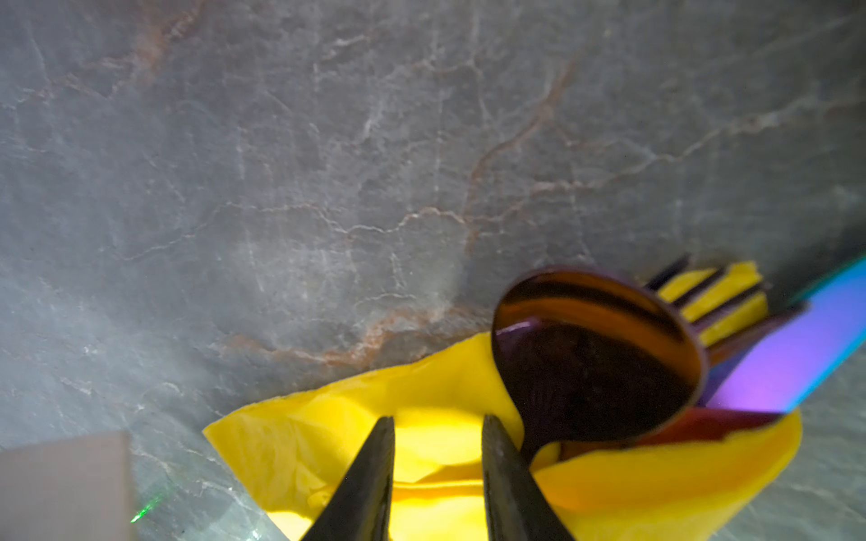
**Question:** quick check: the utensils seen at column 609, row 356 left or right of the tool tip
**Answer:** right

